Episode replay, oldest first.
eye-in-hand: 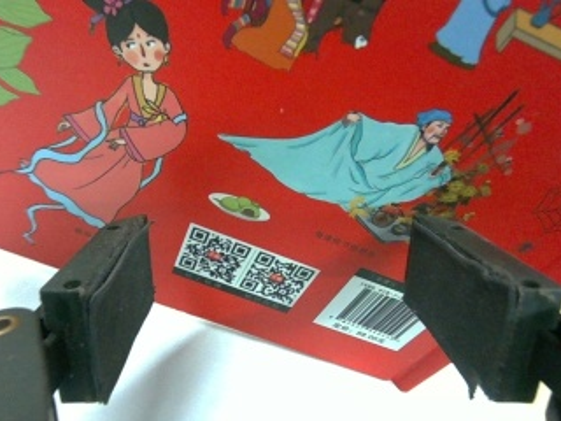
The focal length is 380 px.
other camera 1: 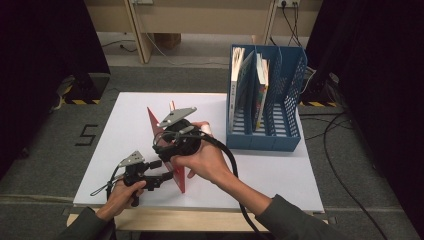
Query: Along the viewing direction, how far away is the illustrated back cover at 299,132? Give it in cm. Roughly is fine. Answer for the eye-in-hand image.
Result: 10
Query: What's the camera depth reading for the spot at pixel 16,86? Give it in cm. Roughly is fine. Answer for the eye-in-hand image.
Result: 9
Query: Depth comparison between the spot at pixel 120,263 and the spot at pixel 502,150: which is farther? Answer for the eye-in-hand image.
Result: spot at pixel 502,150
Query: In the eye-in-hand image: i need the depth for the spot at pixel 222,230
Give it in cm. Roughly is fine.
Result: 12
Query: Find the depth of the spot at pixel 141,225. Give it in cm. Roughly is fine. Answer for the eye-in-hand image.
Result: 8
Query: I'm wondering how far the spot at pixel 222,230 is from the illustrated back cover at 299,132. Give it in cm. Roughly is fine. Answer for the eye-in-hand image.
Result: 4
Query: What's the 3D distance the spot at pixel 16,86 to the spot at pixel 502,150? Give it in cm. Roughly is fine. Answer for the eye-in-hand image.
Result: 12
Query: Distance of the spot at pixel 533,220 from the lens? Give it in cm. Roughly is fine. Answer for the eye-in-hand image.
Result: 11
